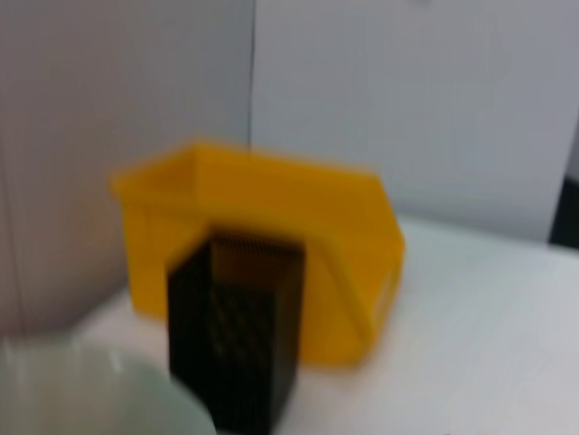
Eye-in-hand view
Prompt: Does the spot at pixel (290,65) or the spot at pixel (195,21) sit farther from the camera?
Response: the spot at pixel (290,65)

Prompt: camera to the spot at pixel (35,125) distance pls
Response: 43.5cm

Prompt: Camera-to-spot at pixel (510,244) range?
Response: 68.5cm

Prompt: Tell me the distance between the spot at pixel (250,300) and the spot at pixel (398,385).
Response: 16.5cm

Prompt: How far off is the spot at pixel (226,176) from whoever took this picture?
Response: 54.6cm

Prompt: Please report the distance between the lens and the spot at pixel (398,385).
Response: 43.8cm

Prompt: Along the viewing direction, how far away is the spot at pixel (250,300)?
Response: 33.6cm

